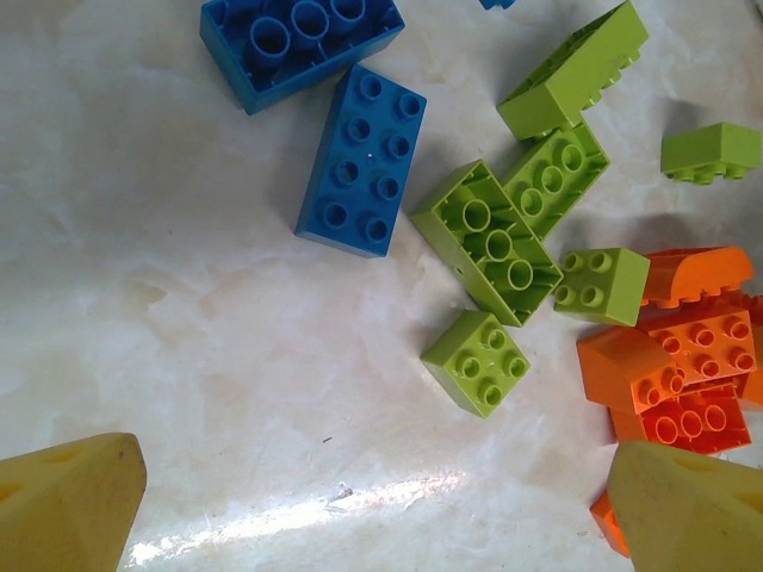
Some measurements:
Which sits closer to the frame's left border: the square lime green brick at pixel (x=600, y=291) or the blue brick at pixel (x=355, y=187)? Answer in JSON.
=> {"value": "the blue brick"}
After swapping the positions of the blue brick at pixel (x=355, y=187) and the square lime green brick at pixel (x=600, y=291) in an editor, which side of the blue brick at pixel (x=355, y=187) is the square lime green brick at pixel (x=600, y=291) on, left or right? Answer in JSON.
=> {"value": "left"}
